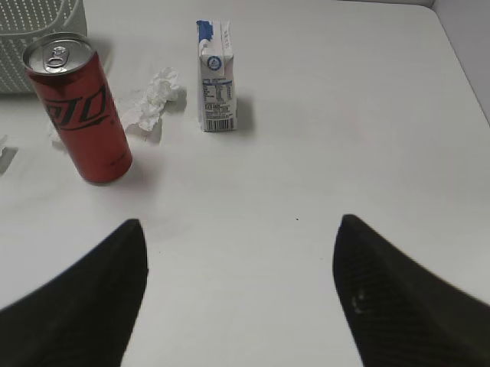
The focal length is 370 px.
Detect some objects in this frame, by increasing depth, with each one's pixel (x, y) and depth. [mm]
red soda can: [65, 72], 278 mm
white milk carton: [217, 98], 392 mm
crumpled white tissue: [142, 118], 413 mm
gray plastic basket: [22, 22], 533 mm

